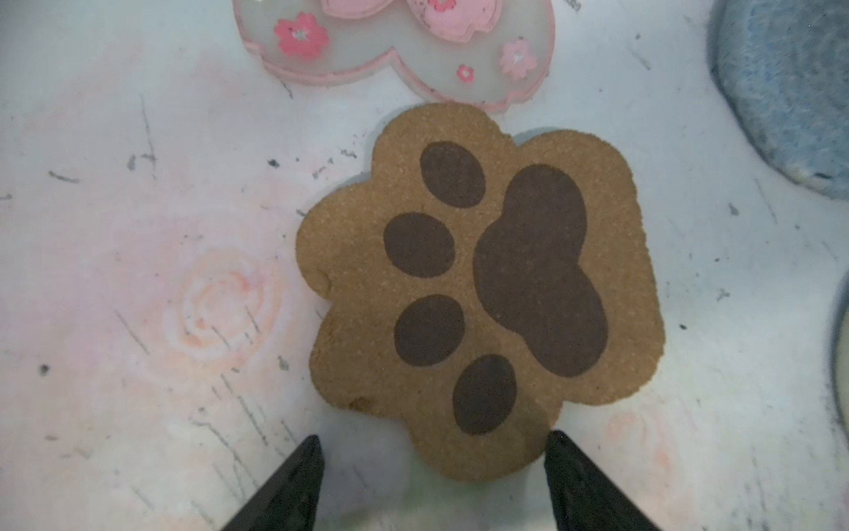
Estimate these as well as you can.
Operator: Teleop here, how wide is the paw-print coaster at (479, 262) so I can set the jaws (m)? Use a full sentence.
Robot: The span of the paw-print coaster at (479, 262) from edge to edge is 0.117 m.
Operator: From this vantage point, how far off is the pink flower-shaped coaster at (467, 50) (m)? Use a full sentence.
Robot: In camera coordinates, the pink flower-shaped coaster at (467, 50) has a depth of 0.118 m.
